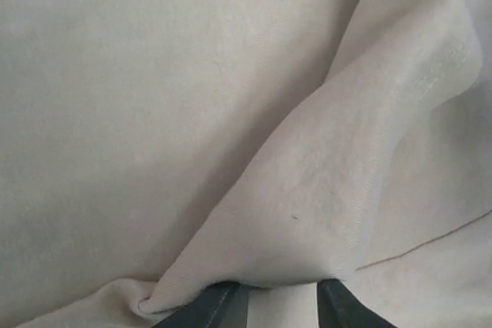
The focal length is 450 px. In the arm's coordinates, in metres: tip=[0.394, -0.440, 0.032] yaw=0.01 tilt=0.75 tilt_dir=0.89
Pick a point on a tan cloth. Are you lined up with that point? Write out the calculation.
Tan cloth: pixel (185, 116)
Going straight down, the gripper lands at: (278, 276)
Error right in the image ≈ -0.024 m
Error up in the image ≈ 0.051 m
Image right, in the arm's axes = (cos(yaw), sin(yaw)) = (cos(0.01), sin(0.01)) = (1.000, 0.010)
Image up, in the arm's axes = (-sin(yaw), cos(yaw)) = (-0.010, 1.000)
Move = error right * image right + error up * image up = -0.024 * (1.000, 0.010) + 0.051 * (-0.010, 1.000) = (-0.025, 0.051) m
New position = tip + move = (0.394, -0.440) + (-0.025, 0.051) = (0.369, -0.389) m
Distance to move = sqrt((-0.025)^2 + 0.051^2) = 0.057 m
Lined up (within 0.02 m)? 0.057 >= 0.02, so no
